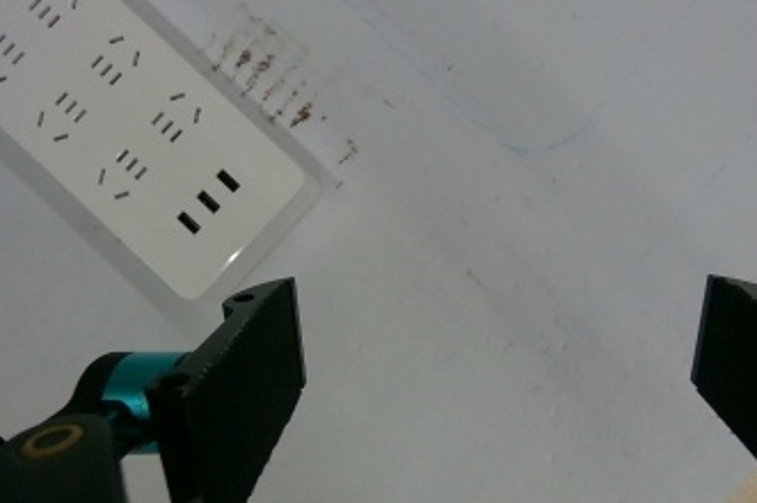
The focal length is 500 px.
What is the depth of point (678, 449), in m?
0.259
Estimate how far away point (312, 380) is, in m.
0.263
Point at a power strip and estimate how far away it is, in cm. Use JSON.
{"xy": [76, 76], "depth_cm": 24.1}
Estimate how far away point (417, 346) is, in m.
0.262
